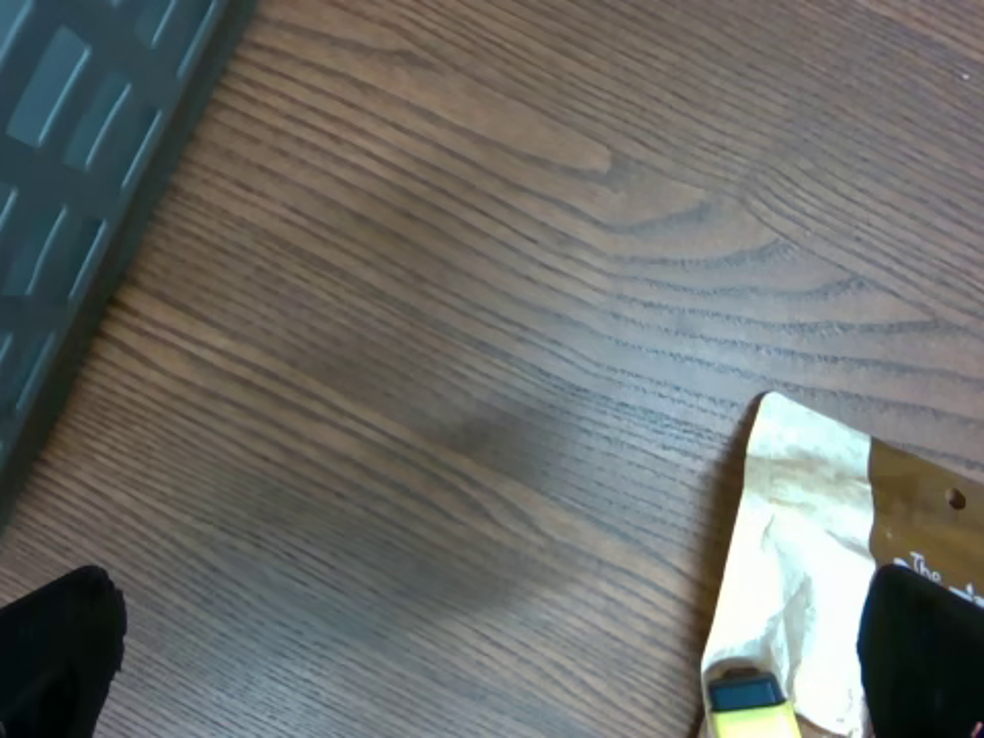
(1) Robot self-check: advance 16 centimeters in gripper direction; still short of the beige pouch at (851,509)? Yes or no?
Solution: no
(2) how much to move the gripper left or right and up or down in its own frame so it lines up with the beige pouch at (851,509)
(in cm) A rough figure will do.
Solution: right 13 / down 7
